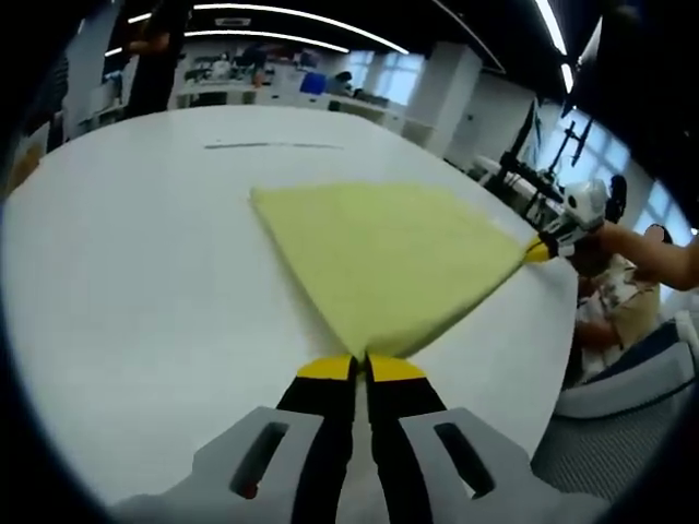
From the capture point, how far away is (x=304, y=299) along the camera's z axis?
157 millimetres

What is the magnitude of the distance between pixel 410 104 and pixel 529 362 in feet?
16.25

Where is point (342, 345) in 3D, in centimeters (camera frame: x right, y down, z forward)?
(-1.0, 5.5, 13.6)

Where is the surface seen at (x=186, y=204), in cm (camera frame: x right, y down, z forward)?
(-18.3, -5.5, 19.1)

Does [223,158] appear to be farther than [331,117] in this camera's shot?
No

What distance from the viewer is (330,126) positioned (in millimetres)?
642

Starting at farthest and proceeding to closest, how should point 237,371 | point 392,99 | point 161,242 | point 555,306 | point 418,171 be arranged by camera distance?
point 392,99 > point 418,171 > point 555,306 > point 161,242 > point 237,371

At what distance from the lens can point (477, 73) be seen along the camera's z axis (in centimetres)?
308.1

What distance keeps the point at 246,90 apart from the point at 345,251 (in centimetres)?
236.8

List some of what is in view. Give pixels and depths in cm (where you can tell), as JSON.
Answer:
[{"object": "white counter", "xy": [131, 284]}, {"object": "garment", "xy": [382, 257], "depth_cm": 20.6}]

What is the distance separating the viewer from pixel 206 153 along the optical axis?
0.966ft

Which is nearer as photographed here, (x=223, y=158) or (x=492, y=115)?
(x=223, y=158)

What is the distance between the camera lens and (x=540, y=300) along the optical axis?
0.819 feet

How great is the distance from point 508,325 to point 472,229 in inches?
6.87

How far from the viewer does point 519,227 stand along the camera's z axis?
469 millimetres

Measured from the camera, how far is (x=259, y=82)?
1.65 m

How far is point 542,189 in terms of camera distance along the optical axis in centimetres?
58.0

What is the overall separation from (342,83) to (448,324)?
407.2 cm
